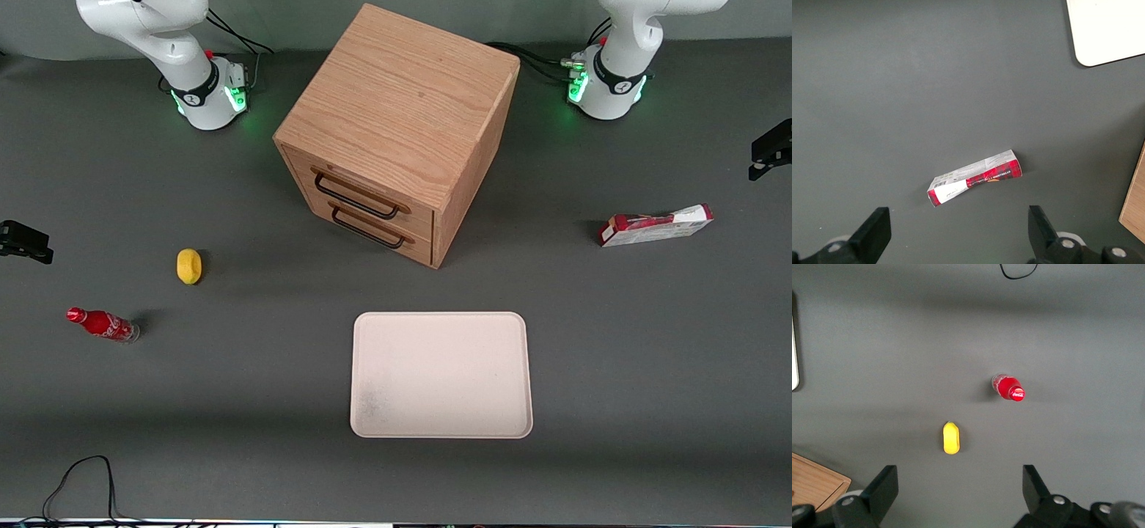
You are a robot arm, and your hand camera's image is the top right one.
1. Guess how far the point at (986, 109) is from the lens.
(A) 59 cm
(B) 178 cm
(C) 102 cm
(A) 59 cm
2. Guess how far the tray near (1119, 19) is from the lens.
(A) 54 cm
(B) 31 cm
(A) 54 cm
3. Guess how far the point at (803, 55) is from the lens.
(A) 30 cm
(B) 58 cm
(C) 21 cm
(D) 42 cm
(B) 58 cm
4. Guess how far the point at (828, 87) is from the lens.
(A) 20 cm
(B) 59 cm
(C) 35 cm
(D) 12 cm
(B) 59 cm
